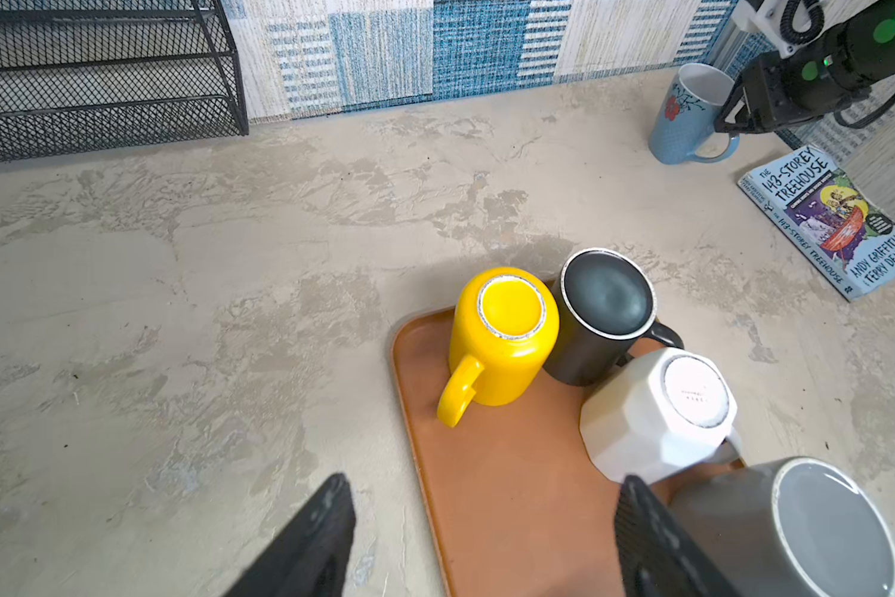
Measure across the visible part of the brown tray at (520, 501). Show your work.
True span ≈ 14.1 cm
Edges: (424, 500), (590, 460)
Apparent span = sqrt((590 - 424)^2 + (500 - 460)^2) = 171 px
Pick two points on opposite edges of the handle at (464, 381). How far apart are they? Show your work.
True span ≈ 5.2 cm
Edges: (442, 421), (477, 360)
Apparent span = sqrt((477 - 442)^2 + (421 - 360)^2) = 70 px
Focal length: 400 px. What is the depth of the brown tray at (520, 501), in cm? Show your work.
Distance from the camera = focal length * true span / apparent span = 400 * 14.1 / 171 = 33.0 cm
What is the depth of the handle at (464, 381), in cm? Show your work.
Distance from the camera = focal length * true span / apparent span = 400 * 5.2 / 70 = 29.7 cm
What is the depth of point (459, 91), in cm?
61.4
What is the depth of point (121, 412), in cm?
31.4
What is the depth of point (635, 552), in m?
0.08
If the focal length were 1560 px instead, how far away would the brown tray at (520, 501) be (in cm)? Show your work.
Distance from the camera = focal length * true span / apparent span = 1560 * 14.1 / 171 = 128.6 cm
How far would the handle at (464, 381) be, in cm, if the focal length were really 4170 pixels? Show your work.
Distance from the camera = focal length * true span / apparent span = 4170 * 5.2 / 70 = 309.8 cm
